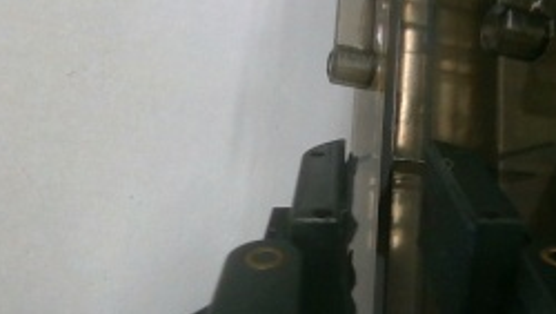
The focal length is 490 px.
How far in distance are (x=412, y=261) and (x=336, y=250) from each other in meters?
0.02

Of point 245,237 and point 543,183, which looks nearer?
point 543,183

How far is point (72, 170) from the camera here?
16.3 cm

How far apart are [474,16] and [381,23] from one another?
0.061ft

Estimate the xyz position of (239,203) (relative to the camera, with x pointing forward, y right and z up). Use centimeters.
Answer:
(16.7, -1.3, -1.6)

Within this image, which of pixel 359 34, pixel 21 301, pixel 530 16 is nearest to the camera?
pixel 530 16

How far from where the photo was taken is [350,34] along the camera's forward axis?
0.355ft

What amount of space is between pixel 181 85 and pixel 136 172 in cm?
3.3

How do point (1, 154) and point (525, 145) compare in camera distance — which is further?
point (1, 154)

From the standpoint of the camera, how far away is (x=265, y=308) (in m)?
0.06

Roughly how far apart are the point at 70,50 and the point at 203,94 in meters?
0.04

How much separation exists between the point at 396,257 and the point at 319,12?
0.12 metres

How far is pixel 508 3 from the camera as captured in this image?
0.272 ft

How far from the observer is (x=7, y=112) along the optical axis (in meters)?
0.16

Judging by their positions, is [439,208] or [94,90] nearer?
[439,208]

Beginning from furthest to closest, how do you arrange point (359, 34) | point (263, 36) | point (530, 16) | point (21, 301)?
point (263, 36), point (21, 301), point (359, 34), point (530, 16)

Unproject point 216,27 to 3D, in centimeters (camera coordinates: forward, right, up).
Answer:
(17.5, -2.1, 4.6)

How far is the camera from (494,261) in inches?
2.69

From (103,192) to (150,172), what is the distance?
1.6 cm

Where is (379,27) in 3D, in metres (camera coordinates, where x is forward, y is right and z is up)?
(0.099, 0.021, 0.027)

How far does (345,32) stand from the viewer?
10.9 centimetres

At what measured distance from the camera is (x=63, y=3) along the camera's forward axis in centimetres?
17.1

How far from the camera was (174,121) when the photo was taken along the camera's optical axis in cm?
16.9
